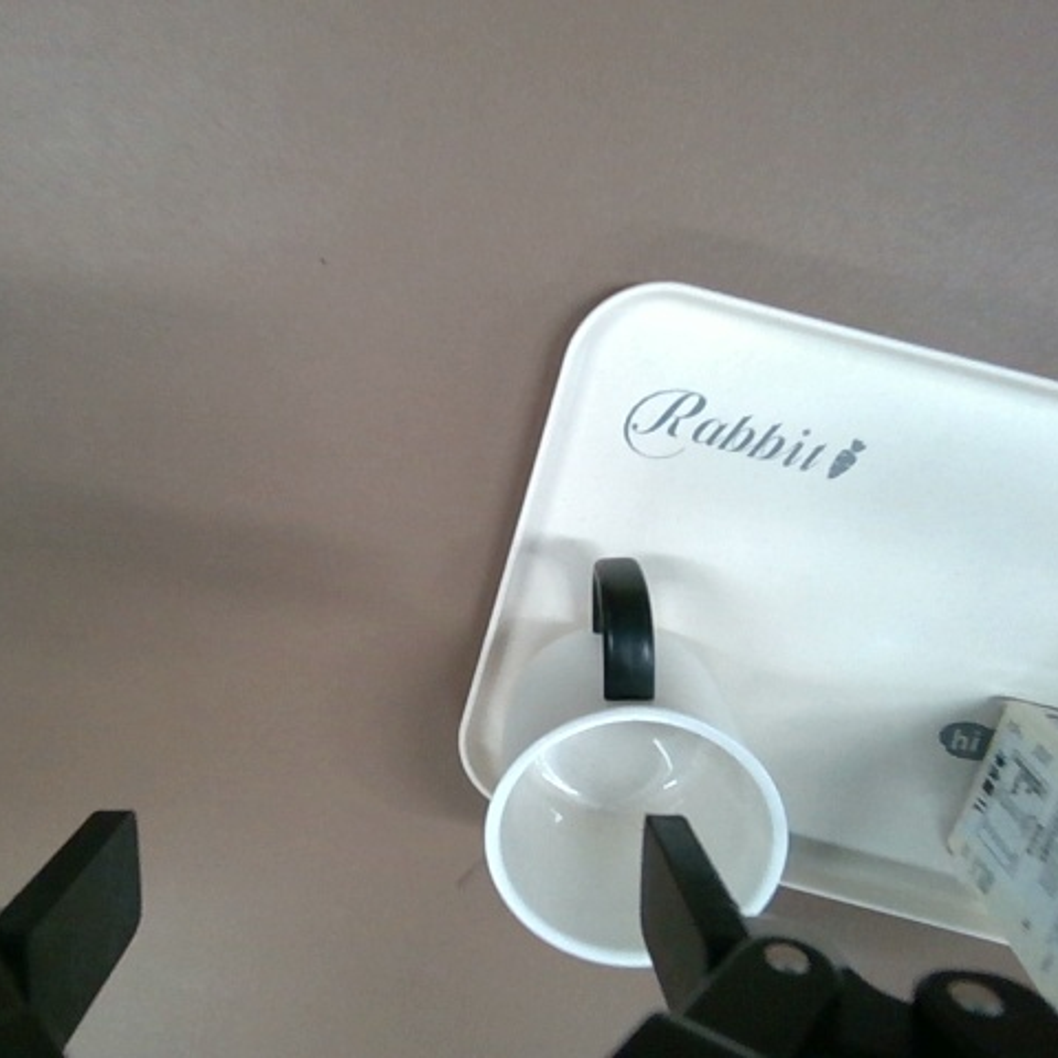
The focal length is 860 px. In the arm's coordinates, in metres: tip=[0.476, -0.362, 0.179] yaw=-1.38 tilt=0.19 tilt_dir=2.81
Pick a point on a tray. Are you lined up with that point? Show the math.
Tray: pixel (878, 508)
Spot straight below the gripper: (462, 573)
Gap right in the picture ≈ 0.158 m
Gap up in the picture ≈ 0.029 m
Picture right, in the arm's axes = (cos(yaw), sin(yaw)) = (cos(-1.38), sin(-1.38)) = (0.190, -0.982)
Picture up, in the arm's axes = (-sin(yaw), cos(yaw)) = (0.982, 0.190)
Move = gap right * picture right + gap up * picture up = 0.158 * (0.190, -0.982) + 0.029 * (0.982, 0.190) = (0.058, -0.150) m
Goal = tip + move = (0.476, -0.362) + (0.058, -0.150) = (0.534, -0.512) m
Length of the move = sqrt(0.058^2 + (-0.150)^2) = 0.161 m
Lined up (within 0.02 m)? 0.161 >= 0.02, so no
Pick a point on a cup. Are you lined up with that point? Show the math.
Cup: pixel (613, 805)
Spot straight below the gripper: (462, 573)
Gap right in the picture ≈ 0.063 m
Gap up in the picture ≈ -0.101 m
Picture right, in the arm's axes = (cos(yaw), sin(yaw)) = (cos(-1.38), sin(-1.38)) = (0.190, -0.982)
Picture up, in the arm's axes = (-sin(yaw), cos(yaw)) = (0.982, 0.190)
Move = gap right * picture right + gap up * picture up = 0.063 * (0.190, -0.982) + (-0.101) * (0.982, 0.190) = (-0.087, -0.081) m
Goal = tip + move = (0.476, -0.362) + (-0.087, -0.081) = (0.389, -0.443) m
Length of the move = sqrt((-0.087)^2 + (-0.081)^2) = 0.119 m
Lined up (within 0.02 m)? 0.119 >= 0.02, so no
